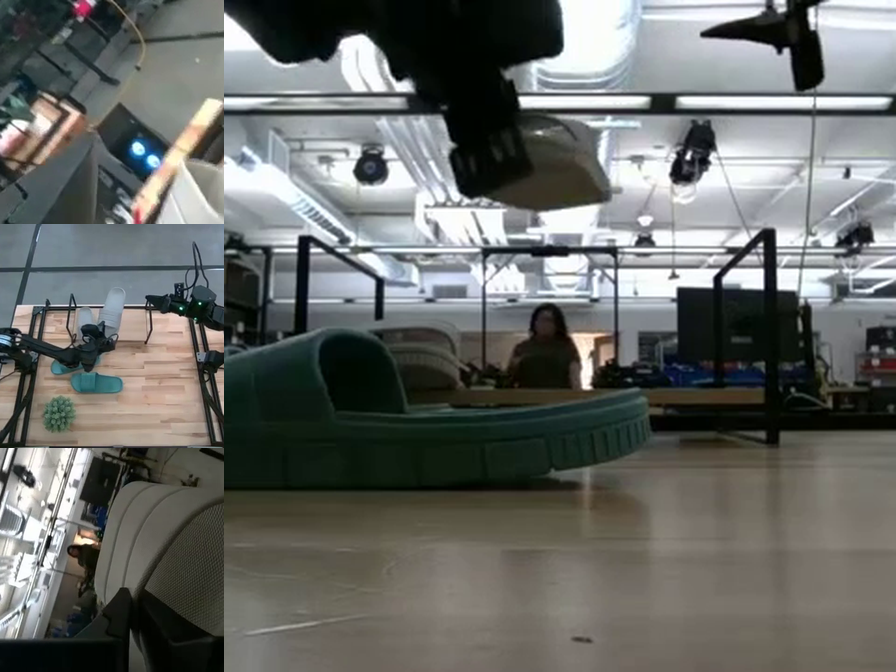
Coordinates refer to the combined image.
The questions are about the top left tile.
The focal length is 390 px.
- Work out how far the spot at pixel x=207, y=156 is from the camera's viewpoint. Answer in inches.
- I'd say 29.8 inches.
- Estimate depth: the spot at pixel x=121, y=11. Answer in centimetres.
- About 469.3 centimetres.
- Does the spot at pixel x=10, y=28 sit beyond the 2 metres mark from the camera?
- yes
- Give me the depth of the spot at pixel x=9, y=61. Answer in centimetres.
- The camera is 465.4 centimetres from the spot at pixel x=9, y=61.
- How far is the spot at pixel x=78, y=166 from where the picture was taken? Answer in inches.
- Around 3.2 inches.
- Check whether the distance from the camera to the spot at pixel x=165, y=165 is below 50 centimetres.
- no
